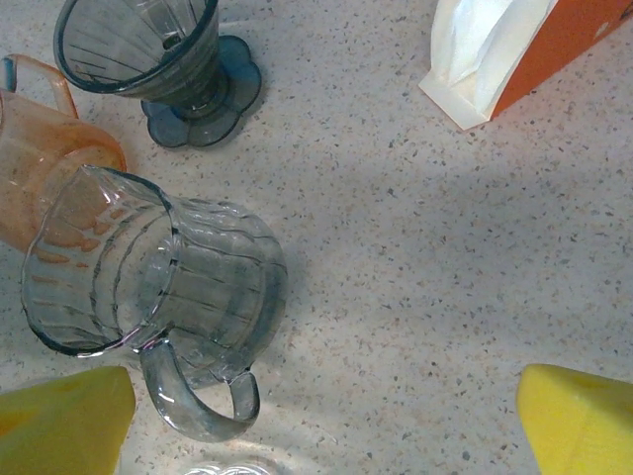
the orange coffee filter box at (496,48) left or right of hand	right
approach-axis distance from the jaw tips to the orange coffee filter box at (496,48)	5.8 inches
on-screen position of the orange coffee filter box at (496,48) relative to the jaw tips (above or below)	above
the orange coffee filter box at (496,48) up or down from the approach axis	up
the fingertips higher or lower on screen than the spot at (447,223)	lower
